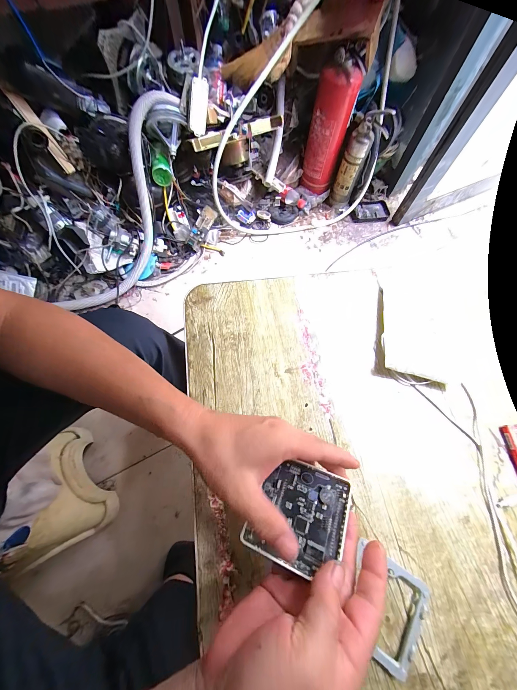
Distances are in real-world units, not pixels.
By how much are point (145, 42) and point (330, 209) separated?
0.870 metres

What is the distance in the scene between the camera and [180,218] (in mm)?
999

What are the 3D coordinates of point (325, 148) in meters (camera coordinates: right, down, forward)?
(0.267, -0.788, 0.974)

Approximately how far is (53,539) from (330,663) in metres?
0.638

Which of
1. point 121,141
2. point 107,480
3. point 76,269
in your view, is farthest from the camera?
point 76,269

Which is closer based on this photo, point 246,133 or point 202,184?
point 246,133

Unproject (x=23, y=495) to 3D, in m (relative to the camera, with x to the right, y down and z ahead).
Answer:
(-0.412, 0.264, 0.425)

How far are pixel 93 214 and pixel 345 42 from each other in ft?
3.334

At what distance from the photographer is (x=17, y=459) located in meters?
0.399

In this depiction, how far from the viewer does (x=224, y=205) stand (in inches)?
40.18

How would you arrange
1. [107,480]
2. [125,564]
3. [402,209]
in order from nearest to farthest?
[125,564] < [107,480] < [402,209]

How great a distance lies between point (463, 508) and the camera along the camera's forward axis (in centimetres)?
30.3

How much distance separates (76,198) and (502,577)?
1334 millimetres

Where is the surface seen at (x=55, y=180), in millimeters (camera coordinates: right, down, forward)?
(-708, -573, 847)

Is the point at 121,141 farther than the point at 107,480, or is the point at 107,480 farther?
the point at 121,141

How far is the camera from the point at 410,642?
24.6cm

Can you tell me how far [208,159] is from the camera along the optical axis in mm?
903

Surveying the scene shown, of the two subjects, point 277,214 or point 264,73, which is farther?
point 277,214

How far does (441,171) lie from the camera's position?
0.937m

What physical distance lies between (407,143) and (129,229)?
1244 mm

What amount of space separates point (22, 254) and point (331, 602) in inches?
45.80

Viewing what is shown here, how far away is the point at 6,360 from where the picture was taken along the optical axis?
9.97 inches

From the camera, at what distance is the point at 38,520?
1.558 ft
